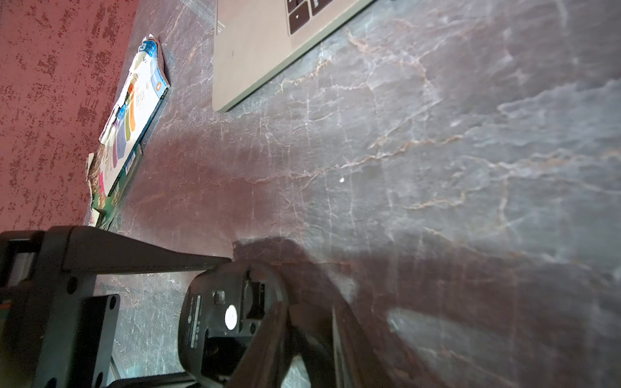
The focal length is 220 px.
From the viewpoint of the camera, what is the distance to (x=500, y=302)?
0.246 feet

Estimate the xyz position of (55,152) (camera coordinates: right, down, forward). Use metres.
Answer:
(-0.568, -0.079, 0.490)

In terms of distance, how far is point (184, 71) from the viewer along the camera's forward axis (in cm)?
28.1

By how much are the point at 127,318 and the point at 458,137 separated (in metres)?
0.363

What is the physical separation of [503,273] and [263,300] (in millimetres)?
98

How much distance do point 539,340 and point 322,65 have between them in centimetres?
15.3

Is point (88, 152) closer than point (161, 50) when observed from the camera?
No

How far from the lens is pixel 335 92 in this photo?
0.131m

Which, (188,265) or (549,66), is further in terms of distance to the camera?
(188,265)

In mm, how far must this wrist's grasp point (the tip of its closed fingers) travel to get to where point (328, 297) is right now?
21

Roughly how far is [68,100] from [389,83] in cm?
71.8

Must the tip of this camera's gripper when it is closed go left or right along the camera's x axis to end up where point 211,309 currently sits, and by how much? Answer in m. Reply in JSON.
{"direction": "left", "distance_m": 0.054}

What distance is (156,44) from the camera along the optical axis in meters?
0.352

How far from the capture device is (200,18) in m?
0.278

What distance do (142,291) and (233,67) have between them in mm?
248

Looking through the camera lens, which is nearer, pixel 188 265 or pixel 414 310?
pixel 414 310

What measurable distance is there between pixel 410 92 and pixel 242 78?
132 mm

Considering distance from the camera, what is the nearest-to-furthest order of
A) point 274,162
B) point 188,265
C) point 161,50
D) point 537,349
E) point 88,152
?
point 537,349 < point 188,265 < point 274,162 < point 161,50 < point 88,152

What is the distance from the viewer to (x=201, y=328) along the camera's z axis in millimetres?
122

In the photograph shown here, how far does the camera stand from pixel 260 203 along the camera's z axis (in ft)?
0.507

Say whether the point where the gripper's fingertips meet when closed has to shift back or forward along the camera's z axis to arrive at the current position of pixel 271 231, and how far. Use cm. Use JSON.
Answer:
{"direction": "forward", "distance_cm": 4.9}

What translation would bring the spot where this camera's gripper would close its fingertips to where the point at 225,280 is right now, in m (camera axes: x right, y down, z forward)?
(-0.045, -0.004, 0.025)

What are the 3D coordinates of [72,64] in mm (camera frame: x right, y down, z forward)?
(-536, -267, 497)

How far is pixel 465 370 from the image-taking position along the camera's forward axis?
0.254ft

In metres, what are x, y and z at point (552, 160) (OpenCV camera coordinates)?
(0.083, -0.009, 0.073)

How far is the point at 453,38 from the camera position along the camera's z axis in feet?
0.319

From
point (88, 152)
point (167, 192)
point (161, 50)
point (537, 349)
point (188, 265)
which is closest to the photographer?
point (537, 349)
